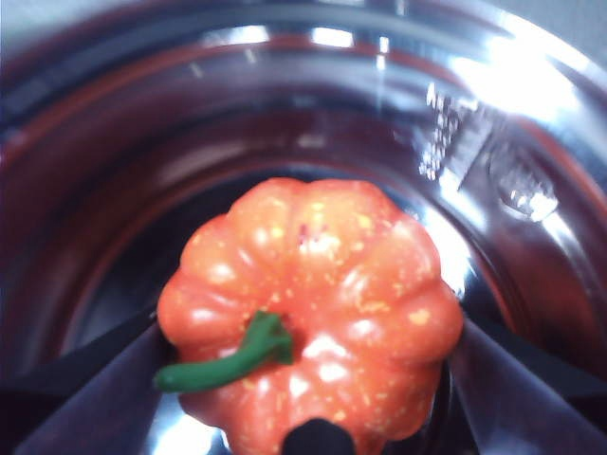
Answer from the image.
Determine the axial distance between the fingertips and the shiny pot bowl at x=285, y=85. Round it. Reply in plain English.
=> 2 inches forward.
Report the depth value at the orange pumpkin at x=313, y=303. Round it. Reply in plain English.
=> Around 4 inches.
